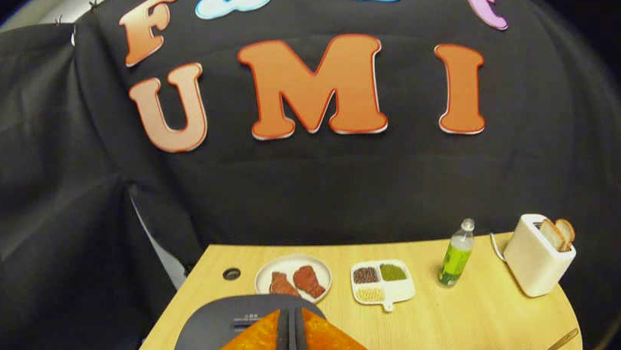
Where along the depth axis is the point at (113,159), counting from the camera? Report lengths in inches. Round it.
=> About 29 inches.
Estimate how far from the lens the point at (406,218) is. Report lengths in inches. Round it.
=> It's roughly 28 inches from the lens.
camera to the point at (188,256) distance pls
Report lengths in inches. Round it.
=> About 39 inches from the camera.
Say how much deeper the point at (408,254) sits than the point at (479,281). Report lengths in inches. Round it.
=> By about 7 inches.
Relative to the camera, is the point at (302,232) nearer than the point at (401,49)?
=> no
